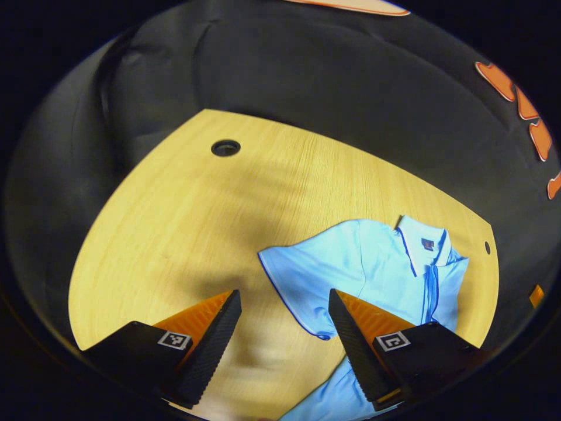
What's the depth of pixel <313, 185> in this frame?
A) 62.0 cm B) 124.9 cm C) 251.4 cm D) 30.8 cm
D) 30.8 cm
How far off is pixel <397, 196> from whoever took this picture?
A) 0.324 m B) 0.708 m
A) 0.324 m
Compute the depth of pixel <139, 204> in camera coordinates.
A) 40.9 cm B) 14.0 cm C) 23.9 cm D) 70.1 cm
C) 23.9 cm
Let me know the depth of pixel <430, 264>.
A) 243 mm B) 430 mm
A) 243 mm
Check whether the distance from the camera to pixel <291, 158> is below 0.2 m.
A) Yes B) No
B) No
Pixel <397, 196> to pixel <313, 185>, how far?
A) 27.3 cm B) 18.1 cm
B) 18.1 cm
